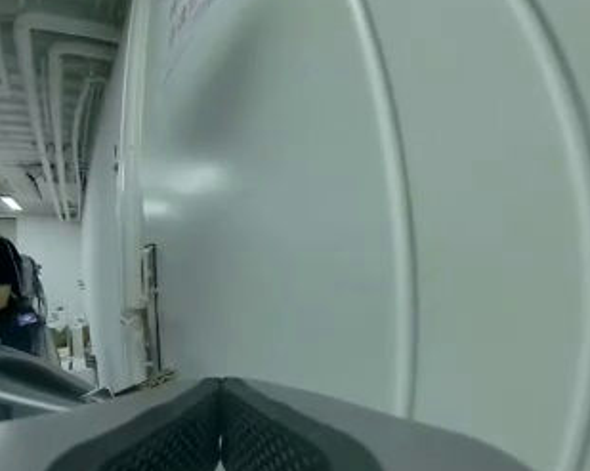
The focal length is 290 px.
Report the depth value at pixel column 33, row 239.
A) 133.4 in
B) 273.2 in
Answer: A
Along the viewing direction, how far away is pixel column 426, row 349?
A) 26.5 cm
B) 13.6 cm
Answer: B
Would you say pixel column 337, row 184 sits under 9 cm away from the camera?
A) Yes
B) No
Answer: B
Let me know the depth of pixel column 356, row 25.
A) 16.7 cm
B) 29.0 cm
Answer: A
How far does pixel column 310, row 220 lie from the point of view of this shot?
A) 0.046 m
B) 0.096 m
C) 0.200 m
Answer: C
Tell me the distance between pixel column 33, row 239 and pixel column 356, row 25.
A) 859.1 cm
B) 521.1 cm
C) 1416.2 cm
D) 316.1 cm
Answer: B
